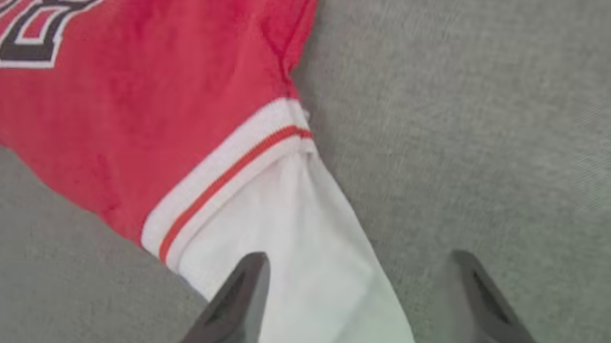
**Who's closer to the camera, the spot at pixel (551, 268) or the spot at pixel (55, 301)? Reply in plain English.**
It looks like the spot at pixel (551, 268) is nearer.

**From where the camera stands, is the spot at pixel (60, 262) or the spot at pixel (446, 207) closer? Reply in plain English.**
The spot at pixel (446, 207), I think.

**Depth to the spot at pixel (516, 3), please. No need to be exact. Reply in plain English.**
About 15 cm from the camera.

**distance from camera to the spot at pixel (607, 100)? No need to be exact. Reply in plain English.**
It's 13 cm away.

